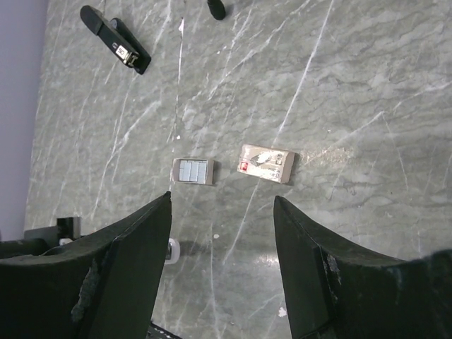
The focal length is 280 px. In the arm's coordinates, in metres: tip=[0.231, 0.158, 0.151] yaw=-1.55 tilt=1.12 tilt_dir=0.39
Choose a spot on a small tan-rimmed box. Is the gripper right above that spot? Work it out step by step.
Small tan-rimmed box: pixel (270, 164)
Spot straight below the gripper: (317, 202)
Gap right in the picture ≈ -0.039 m
Gap up in the picture ≈ 0.039 m
Picture right, in the arm's axes = (cos(yaw), sin(yaw)) = (cos(-1.55), sin(-1.55)) = (0.021, -1.000)
Picture up, in the arm's axes = (-sin(yaw), cos(yaw)) = (1.000, 0.021)
Move = gap right × picture right + gap up × picture up = -0.039 × (0.021, -1.000) + 0.039 × (1.000, 0.021) = (0.038, 0.040) m
Target = tip + move = (0.231, 0.158) + (0.038, 0.040) = (0.269, 0.198) m
Length of the move = √(0.038² + 0.040²) = 0.055 m
Lined up (within 0.02 m)? 0.055 ≥ 0.02, so no
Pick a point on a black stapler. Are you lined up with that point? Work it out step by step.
Black stapler: pixel (115, 34)
Spot straight below the gripper: (317, 202)
Gap right in the picture ≈ -0.282 m
Gap up in the picture ≈ 0.252 m
Picture right, in the arm's axes = (cos(yaw), sin(yaw)) = (cos(-1.55), sin(-1.55)) = (0.021, -1.000)
Picture up, in the arm's axes = (-sin(yaw), cos(yaw)) = (1.000, 0.021)
Move = gap right × picture right + gap up × picture up = -0.282 × (0.021, -1.000) + 0.252 × (1.000, 0.021) = (0.246, 0.287) m
Target = tip + move = (0.231, 0.158) + (0.246, 0.287) = (0.477, 0.445) m
Length of the move = √(0.246² + 0.287²) = 0.378 m
Lined up (within 0.02 m)? 0.378 ≥ 0.02, so no
